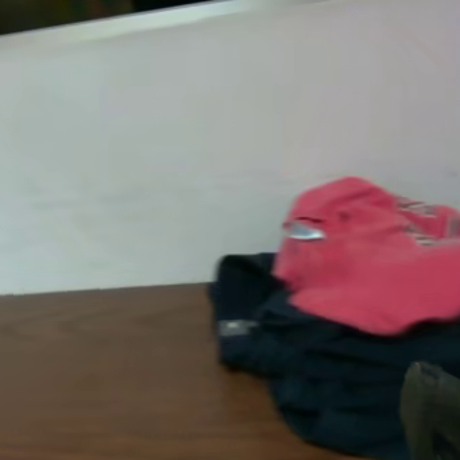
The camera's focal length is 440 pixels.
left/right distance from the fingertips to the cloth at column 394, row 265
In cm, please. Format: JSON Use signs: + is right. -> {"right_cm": 17.1}
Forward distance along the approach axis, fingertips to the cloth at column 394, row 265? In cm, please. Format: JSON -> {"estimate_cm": 24.4}
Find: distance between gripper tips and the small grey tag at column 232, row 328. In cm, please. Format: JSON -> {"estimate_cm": 36.1}
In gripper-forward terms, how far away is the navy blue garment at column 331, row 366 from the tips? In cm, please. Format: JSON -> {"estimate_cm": 21.3}
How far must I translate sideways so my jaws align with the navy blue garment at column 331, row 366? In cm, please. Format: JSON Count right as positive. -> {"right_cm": 12.1}
